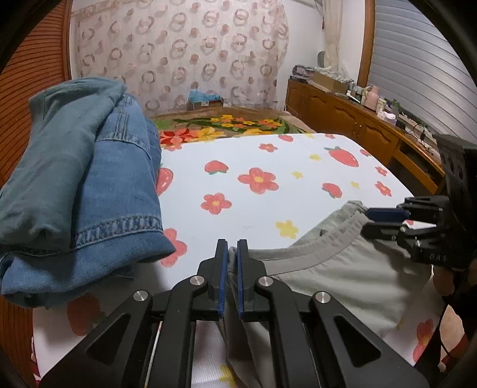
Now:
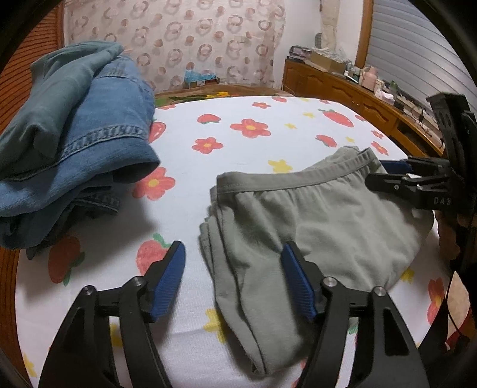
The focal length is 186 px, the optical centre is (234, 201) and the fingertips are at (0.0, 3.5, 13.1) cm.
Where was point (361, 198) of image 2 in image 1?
[358, 269]
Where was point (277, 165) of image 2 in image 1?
[283, 228]
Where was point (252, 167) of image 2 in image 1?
[260, 233]
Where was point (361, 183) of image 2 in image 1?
[358, 252]
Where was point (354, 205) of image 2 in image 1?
[350, 280]
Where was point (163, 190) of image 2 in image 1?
[176, 256]
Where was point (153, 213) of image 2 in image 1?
[167, 280]
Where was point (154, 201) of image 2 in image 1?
[168, 268]
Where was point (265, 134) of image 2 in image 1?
[272, 188]
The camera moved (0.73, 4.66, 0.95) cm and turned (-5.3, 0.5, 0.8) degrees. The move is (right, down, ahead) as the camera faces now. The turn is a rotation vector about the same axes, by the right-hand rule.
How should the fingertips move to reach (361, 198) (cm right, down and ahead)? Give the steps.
Match in image 1: (358, 269)
Lens distortion: too large to triangulate
Depth: about 15.3 cm
Right of the camera: about 12.6 cm
Down from the camera: about -0.3 cm
From the fingertips = (right, down, depth) - fingertips = (12.6, -0.3, 15.3) - (0.0, 3.5, 13.1) = (12.6, -3.8, 2.2) cm
Would closing now pinch that exact spot? no
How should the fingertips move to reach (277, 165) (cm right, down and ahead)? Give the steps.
Match in image 1: (283, 228)
Lens distortion: small
Without the rotation = (283, 228) rotated by (5.3, -0.5, -0.8) degrees = (281, 210)
Disparity in y = 210 - 165 = 45 px
Pixels from centre = 210 - 201 = 9 px
Depth = (focal length * move down - pixels from centre * move ahead) / disparity = (186 * 4.66 - 9 * 0.95) / 45 = (866.76 - 8.55) / 45 = 858.21 / 45 = 19.1 cm
Right of the camera = (x - centre x) * depth / focal length = (277 - 234) * 19.1 / 186 = 4.4 cm
Down from the camera = (y - centre y) * depth / focal length = (165 - 201) * 19.1 / 186 = -3.7 cm
From the fingertips = (right, down, depth) - fingertips = (4.4, -3.7, 19.1) - (0.0, 3.5, 13.1) = (4.4, -7.2, 6.0) cm
Would closing now pinch that exact spot? no
